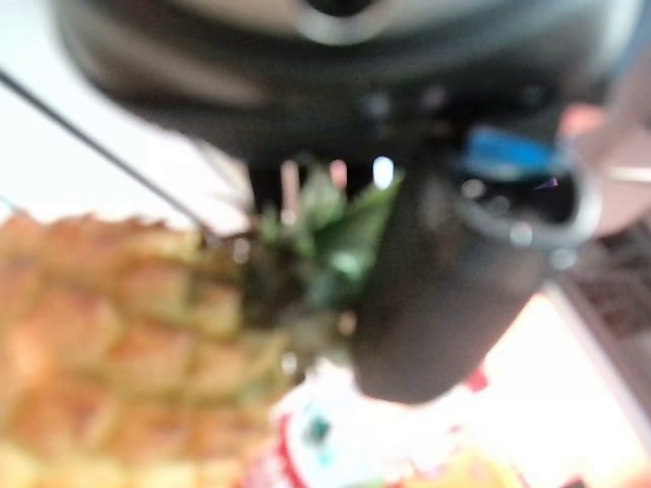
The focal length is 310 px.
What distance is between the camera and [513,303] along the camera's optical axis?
6.2 centimetres

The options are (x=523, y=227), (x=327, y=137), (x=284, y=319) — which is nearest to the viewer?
(x=523, y=227)

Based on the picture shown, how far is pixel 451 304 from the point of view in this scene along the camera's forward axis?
0.062m

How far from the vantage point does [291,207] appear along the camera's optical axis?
119 mm

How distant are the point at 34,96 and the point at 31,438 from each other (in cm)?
88.9

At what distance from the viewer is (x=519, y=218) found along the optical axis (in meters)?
0.061

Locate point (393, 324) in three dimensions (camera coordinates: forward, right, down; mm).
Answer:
(75, 13, 17)

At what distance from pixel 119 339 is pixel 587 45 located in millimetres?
121

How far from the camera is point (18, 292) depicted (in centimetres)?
6.7

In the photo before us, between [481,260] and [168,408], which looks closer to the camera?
[481,260]

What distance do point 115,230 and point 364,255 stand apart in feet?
0.239

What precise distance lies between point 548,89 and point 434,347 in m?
0.060

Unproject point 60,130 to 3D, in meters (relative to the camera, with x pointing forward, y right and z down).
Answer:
(0.689, -0.625, -0.281)

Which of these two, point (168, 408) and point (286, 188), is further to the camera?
point (286, 188)

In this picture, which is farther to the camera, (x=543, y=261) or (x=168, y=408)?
(x=168, y=408)

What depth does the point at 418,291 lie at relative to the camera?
0.212 ft

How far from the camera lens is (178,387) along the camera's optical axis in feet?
0.263

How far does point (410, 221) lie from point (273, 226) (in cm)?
6.5

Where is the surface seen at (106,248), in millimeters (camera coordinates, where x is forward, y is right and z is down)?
(81, -61, -2)

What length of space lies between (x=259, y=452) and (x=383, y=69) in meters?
0.103

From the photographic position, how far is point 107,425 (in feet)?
0.234

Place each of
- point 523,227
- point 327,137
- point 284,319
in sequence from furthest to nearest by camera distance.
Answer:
point 284,319 > point 327,137 > point 523,227

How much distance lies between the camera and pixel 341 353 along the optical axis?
95 millimetres
